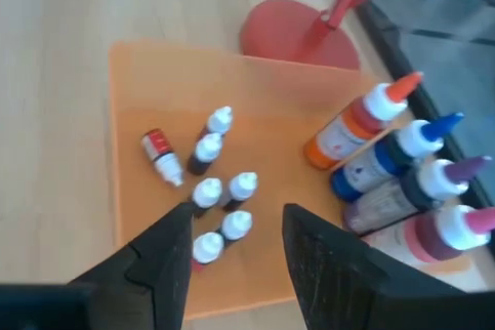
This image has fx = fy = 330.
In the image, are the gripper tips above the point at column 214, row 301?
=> Yes
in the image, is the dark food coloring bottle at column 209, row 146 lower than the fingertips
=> No
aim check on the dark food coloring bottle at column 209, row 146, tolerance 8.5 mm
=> No
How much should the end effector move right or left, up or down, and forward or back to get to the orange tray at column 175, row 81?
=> Left by 37 mm, up by 26 mm, forward by 187 mm
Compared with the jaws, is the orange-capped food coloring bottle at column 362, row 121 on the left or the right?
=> Right
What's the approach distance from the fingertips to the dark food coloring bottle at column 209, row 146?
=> 144 mm
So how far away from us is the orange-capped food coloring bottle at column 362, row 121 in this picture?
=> 280 mm
